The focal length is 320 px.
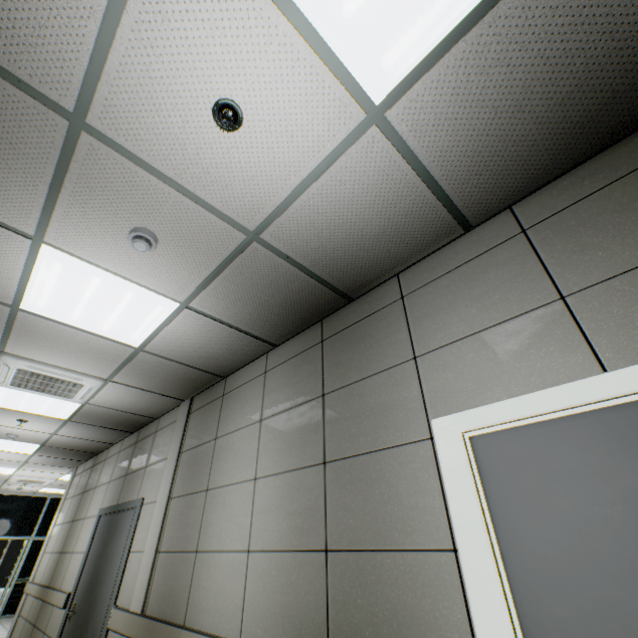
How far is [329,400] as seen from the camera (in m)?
2.42

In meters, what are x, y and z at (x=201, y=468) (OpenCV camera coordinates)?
(-1.24, 1.58, 3.40)

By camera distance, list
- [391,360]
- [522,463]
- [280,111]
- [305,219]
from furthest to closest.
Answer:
[391,360], [305,219], [280,111], [522,463]

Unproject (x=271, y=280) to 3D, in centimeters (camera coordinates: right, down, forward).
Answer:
(-36, -29, 245)

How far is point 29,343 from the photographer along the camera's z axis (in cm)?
314

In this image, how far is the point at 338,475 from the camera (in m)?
2.08

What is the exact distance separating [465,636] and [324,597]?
0.81 meters

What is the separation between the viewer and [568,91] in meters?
1.45

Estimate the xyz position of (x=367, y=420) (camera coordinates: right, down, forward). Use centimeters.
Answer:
(31, 66, 209)

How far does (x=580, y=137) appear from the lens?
5.28 ft

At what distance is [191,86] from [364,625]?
8.76 feet

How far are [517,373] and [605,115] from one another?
129 cm

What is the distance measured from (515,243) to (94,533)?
21.9ft

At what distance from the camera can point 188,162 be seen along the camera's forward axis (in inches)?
66.6

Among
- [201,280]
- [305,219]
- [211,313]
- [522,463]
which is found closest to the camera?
[522,463]

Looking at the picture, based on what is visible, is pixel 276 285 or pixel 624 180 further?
pixel 276 285

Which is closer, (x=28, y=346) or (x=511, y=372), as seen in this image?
(x=511, y=372)

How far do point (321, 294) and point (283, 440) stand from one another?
1.22 meters

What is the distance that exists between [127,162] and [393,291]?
1.82 m

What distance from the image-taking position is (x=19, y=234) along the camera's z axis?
81.6 inches

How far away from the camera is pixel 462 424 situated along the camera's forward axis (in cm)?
162

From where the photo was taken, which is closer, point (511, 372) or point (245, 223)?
point (511, 372)

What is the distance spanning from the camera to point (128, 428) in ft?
17.6
